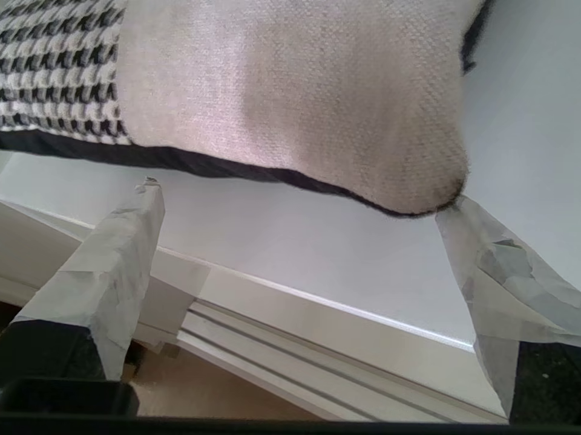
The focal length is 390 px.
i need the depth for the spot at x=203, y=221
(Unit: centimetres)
About 26.7cm
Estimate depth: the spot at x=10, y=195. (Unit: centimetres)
About 40.3cm
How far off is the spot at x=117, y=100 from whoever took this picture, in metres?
About 0.194m
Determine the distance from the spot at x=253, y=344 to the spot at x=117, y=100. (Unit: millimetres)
About 565mm
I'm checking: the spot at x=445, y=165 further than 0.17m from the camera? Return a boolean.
False
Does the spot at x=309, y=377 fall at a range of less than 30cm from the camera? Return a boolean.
False
